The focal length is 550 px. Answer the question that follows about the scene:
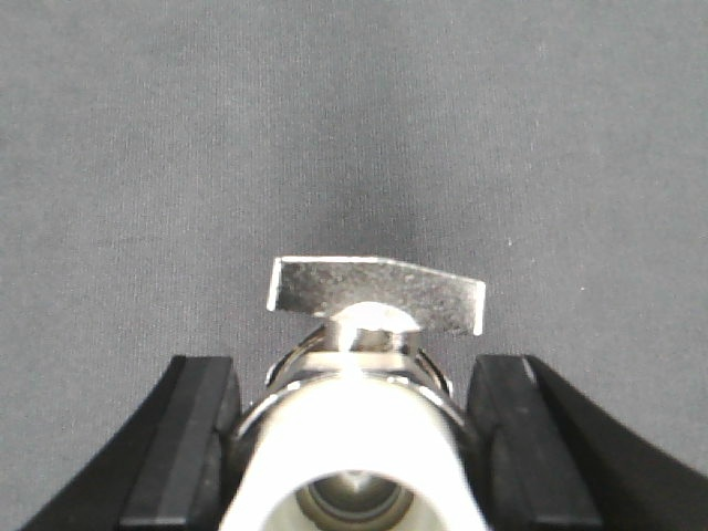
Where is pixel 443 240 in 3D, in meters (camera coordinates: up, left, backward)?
(0.005, -0.056, -0.340)

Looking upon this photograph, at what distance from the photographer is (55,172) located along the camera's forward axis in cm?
35.4

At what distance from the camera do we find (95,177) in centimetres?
35.3

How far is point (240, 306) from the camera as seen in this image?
33.2cm

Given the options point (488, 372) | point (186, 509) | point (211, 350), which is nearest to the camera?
point (186, 509)

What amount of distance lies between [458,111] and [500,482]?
1.014ft

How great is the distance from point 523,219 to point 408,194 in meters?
0.07

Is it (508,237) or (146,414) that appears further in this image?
(508,237)

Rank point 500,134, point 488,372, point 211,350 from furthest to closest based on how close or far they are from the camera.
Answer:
point 500,134
point 211,350
point 488,372

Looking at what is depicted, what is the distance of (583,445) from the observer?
0.08 meters

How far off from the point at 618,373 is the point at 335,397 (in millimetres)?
274

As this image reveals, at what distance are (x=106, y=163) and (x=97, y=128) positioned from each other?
2.6 cm

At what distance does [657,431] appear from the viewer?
1.007ft

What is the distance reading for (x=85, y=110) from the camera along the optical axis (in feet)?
1.20

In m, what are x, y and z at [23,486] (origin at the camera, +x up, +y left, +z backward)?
(-0.133, 0.184, -0.308)

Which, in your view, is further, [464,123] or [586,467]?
[464,123]

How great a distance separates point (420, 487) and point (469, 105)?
31.6 cm

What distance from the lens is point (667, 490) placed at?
0.224ft

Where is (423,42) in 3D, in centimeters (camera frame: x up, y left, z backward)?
(14.1, -4.8, -37.6)

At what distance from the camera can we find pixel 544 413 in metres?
0.09

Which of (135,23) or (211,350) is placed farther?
(135,23)

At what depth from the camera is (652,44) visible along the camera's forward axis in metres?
0.37

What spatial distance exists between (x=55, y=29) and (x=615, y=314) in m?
0.41
